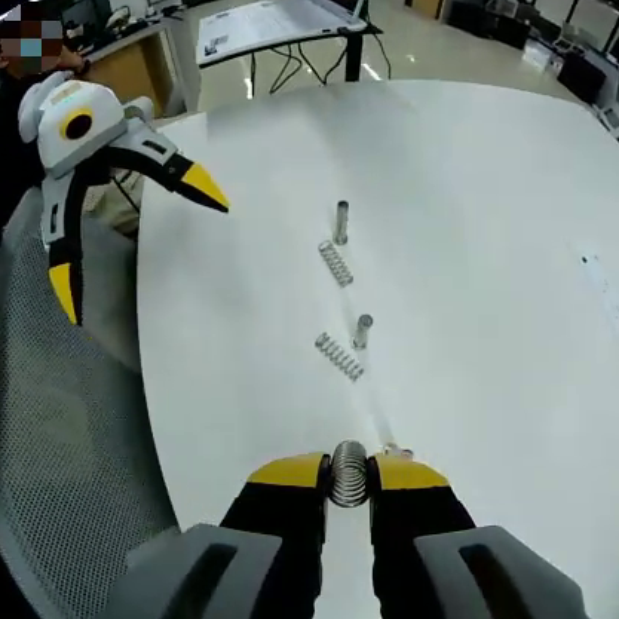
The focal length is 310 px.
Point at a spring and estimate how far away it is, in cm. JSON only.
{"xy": [327, 346], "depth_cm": 29.5}
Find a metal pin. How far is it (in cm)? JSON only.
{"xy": [340, 238], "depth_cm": 33.0}
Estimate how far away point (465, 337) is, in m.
0.305
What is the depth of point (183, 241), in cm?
33.4
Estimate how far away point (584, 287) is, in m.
0.339
